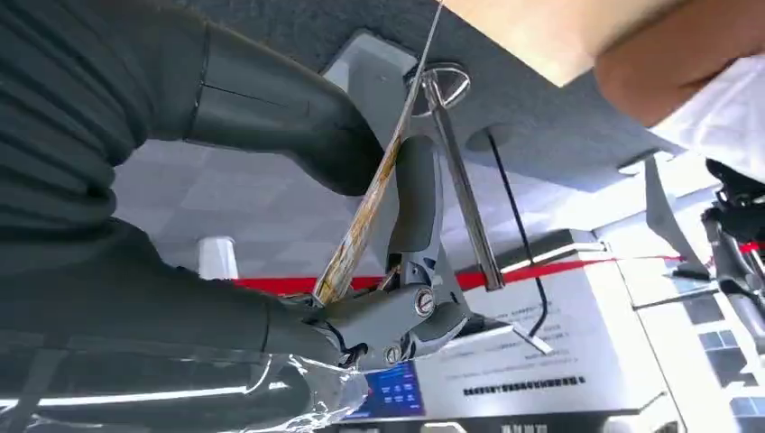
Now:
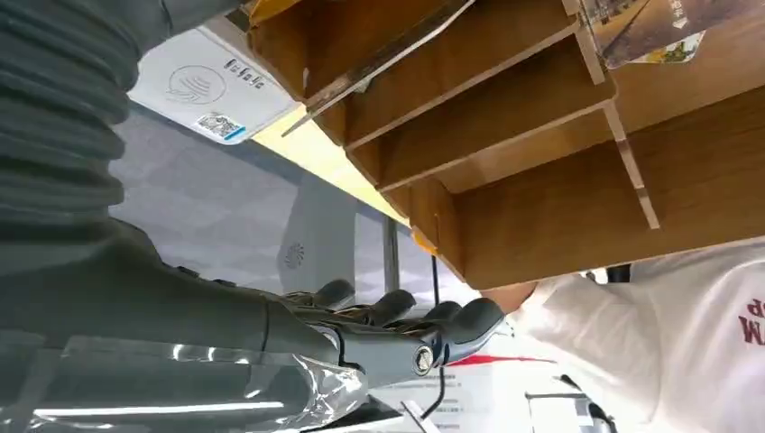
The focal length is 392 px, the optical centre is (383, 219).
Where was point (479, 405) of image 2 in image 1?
[584, 326]
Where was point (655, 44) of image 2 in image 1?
out of view
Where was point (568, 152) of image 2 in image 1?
out of view
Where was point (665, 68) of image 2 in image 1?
out of view
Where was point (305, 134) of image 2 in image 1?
out of view
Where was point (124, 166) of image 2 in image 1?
[183, 157]
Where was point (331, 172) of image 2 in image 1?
out of view
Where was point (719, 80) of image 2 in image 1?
out of view
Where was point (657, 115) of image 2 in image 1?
out of view
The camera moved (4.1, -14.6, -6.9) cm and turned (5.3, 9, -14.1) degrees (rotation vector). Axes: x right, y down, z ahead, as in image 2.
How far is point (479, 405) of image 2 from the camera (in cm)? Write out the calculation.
Match in image 1: (584, 326)
Lens distortion: small
Corrected for the turn = (584, 326) rotated by (-5.3, -9, 14.1) degrees = (483, 396)
Shift in y = 396 - 405 = -9 px, too small to triangulate
Estimated depth ≈ 492.5 cm
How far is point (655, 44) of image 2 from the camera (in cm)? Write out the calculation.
Match in image 1: out of view, so can't triangulate
Estimated depth ≈ 15.8 cm
